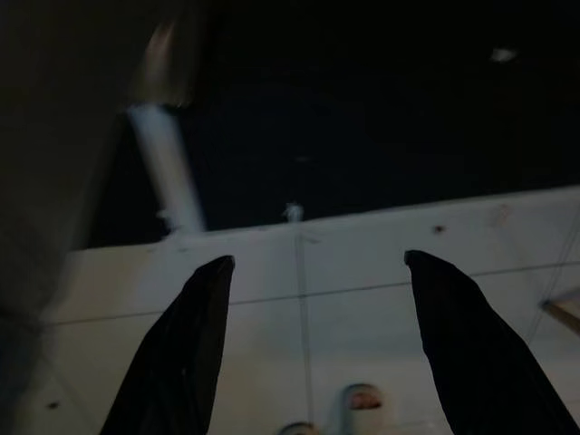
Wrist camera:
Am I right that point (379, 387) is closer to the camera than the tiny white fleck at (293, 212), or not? no
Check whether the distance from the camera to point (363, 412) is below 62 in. yes
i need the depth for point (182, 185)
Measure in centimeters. 57.7 cm
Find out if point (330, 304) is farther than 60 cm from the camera yes
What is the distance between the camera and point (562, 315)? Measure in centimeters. 85.4 cm
